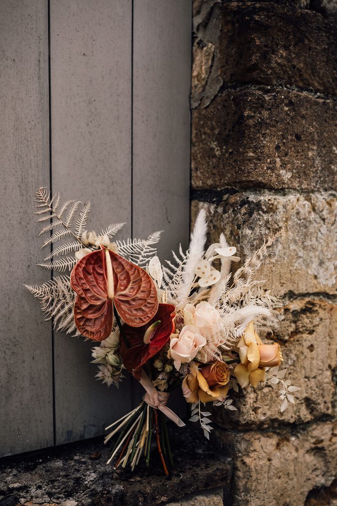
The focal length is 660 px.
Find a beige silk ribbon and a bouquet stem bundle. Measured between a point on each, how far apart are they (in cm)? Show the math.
Beige silk ribbon: pixel (158, 399), depth ~ 96.9 cm
Bouquet stem bundle: pixel (140, 438), depth ~ 98.5 cm
Gap across the image ~ 6.6 cm
Depth gap = 98.5 - 96.9 = 1.6 cm
Total distance = sqrt(gap across the image**2 + depth gap**2) = sqrt(6.6**2 + 1.6**2) = 6.8 cm
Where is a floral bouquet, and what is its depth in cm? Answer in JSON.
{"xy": [159, 321], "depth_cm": 90.9}
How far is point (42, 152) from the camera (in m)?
1.003
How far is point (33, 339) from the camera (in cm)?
101.0
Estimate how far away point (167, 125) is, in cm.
110.3
